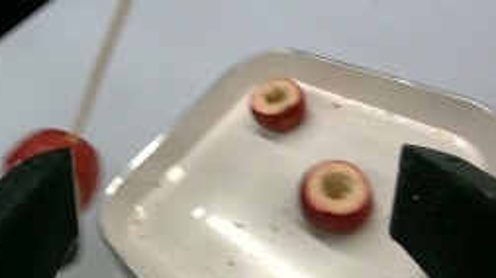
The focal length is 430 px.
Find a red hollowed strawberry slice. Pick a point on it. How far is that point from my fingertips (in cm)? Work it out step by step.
Where the fingertips would meet: at (230, 165), depth ≈ 11.2 cm
Red hollowed strawberry slice: at (334, 190), depth ≈ 18.0 cm
Ahead = object depth − fingertip depth = 18.0 − 11.2 = 6.8 cm
Right of the fingertips ≈ 4.9 cm
Down from the fingertips ≈ 1.5 cm
Distance = √(ahead² + right² + down²) = √(6.8² + 4.9² + 1.5²) = 8.5 cm
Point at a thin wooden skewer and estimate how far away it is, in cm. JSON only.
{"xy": [89, 96], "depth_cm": 33.6}
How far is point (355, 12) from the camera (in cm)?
27.9
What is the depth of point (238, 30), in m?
0.317
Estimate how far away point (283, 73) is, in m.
0.257
